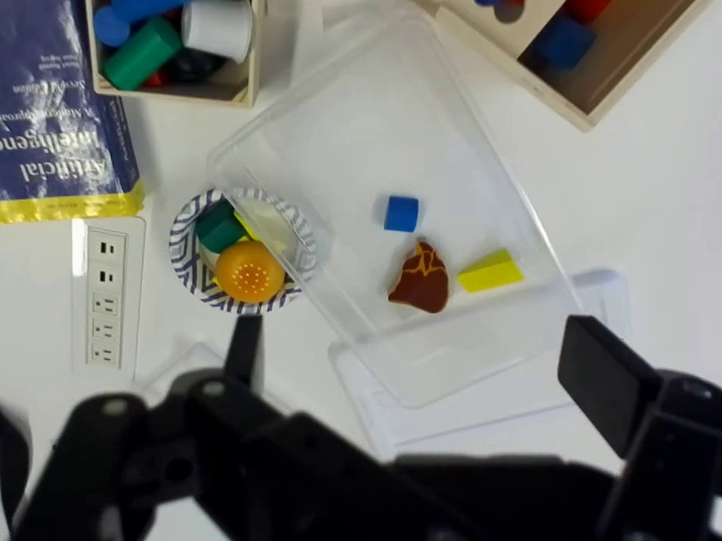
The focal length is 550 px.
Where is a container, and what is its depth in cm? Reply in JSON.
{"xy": [371, 136], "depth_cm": 52.9}
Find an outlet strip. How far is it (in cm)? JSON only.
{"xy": [107, 237], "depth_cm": 59.3}
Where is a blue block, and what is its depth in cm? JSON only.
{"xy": [401, 205], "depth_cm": 55.5}
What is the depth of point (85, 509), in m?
0.083
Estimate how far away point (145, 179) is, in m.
0.560
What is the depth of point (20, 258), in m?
0.609
